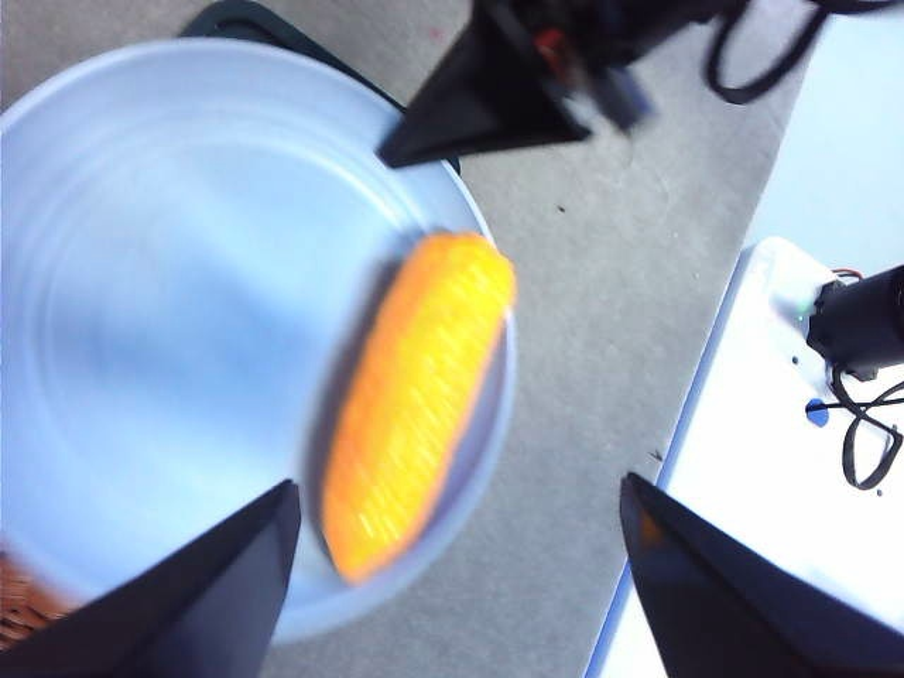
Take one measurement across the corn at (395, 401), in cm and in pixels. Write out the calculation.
Physical span: about 5.3 cm
Opposite edges: (349, 383), (465, 428)
Apparent span = sqrt((465 - 349)^2 + (428 - 383)^2) = 124 px
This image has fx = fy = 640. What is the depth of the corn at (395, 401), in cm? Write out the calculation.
Distance from the camera = focal length * physical span / apparent span = 640 * 5.3 / 124 = 27.4 cm
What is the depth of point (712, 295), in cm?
43.4
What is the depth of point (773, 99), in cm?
49.8
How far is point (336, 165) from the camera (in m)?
0.276
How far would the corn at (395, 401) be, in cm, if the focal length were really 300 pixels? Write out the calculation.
Distance from the camera = focal length * physical span / apparent span = 300 * 5.3 / 124 = 12.8 cm
